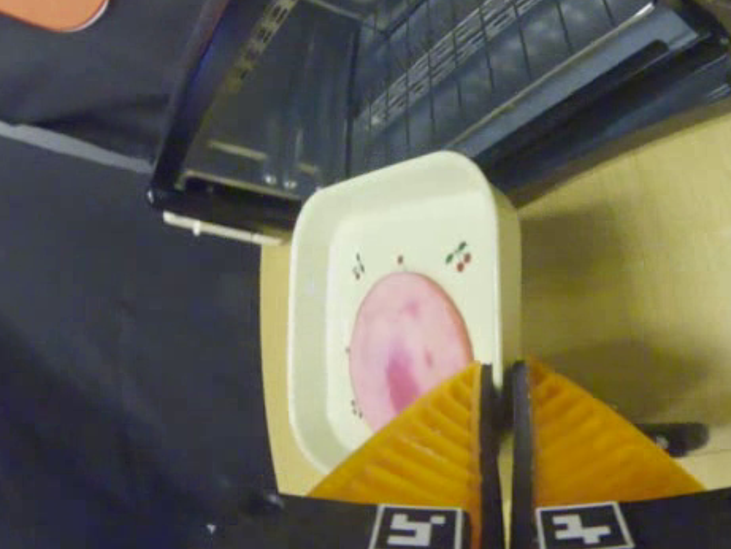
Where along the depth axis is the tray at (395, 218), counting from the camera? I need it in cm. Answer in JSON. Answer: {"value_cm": 22.1}
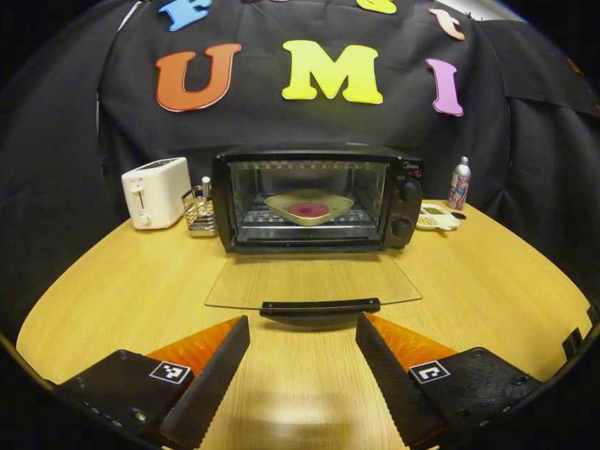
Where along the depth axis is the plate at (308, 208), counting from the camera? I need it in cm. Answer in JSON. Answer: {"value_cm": 41.4}
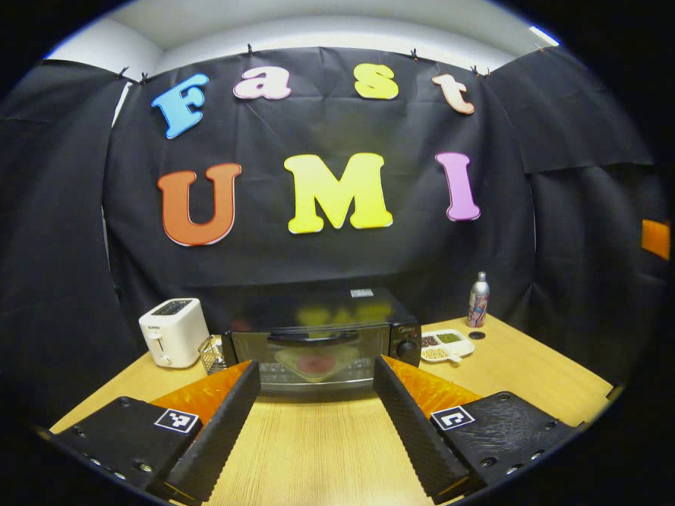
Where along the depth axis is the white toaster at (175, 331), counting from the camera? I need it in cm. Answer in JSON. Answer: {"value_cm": 43.3}
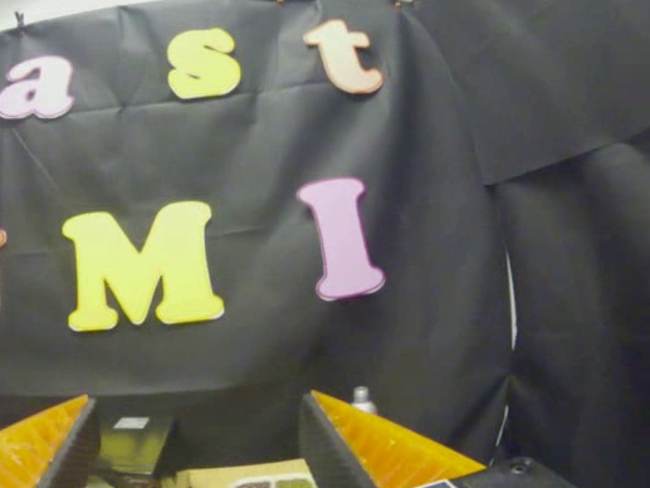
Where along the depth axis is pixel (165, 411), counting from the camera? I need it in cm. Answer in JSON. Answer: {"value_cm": 77.2}
